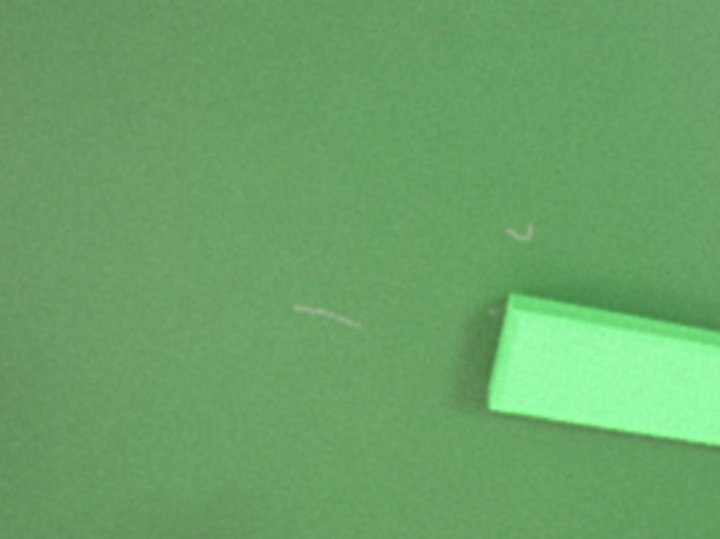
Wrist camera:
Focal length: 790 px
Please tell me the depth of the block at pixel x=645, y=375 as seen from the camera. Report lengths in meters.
Looks like 0.150 m.
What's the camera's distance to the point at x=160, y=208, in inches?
Depth: 6.5 in.
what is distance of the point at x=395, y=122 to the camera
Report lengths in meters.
Looks like 0.152 m.
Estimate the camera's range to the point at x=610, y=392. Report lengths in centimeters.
The point at x=610, y=392 sits about 15.2 cm away.
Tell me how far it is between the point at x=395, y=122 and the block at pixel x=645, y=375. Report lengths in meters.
Close to 0.071 m.
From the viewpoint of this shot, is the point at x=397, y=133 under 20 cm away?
Yes
